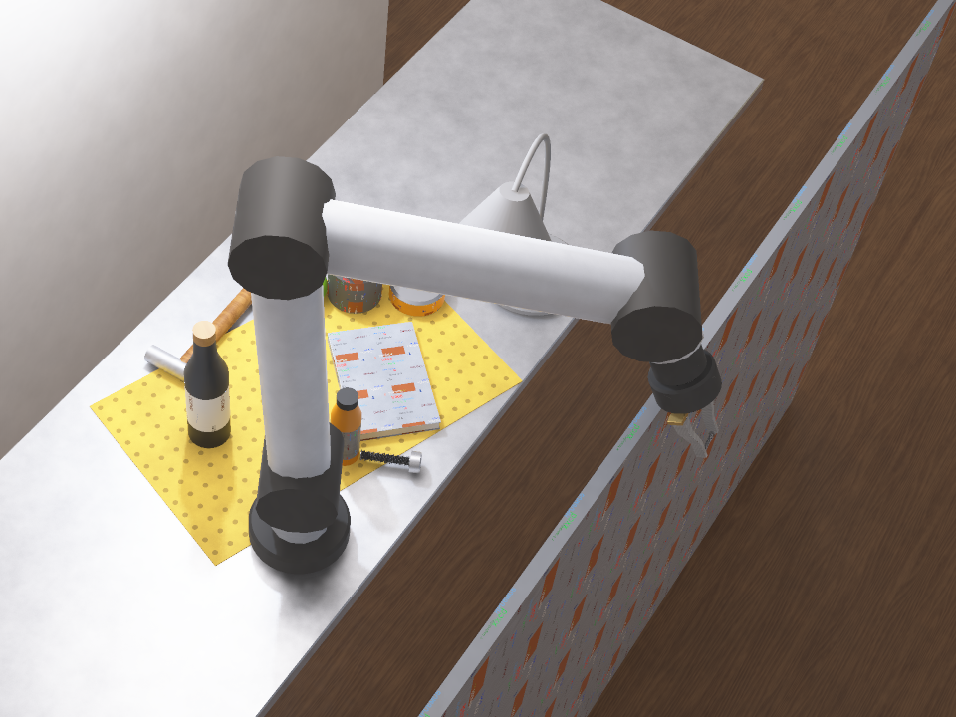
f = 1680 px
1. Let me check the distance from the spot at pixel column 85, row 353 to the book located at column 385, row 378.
76 cm.
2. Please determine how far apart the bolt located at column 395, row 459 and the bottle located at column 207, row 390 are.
28 cm.
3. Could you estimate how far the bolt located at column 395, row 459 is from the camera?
235 cm.
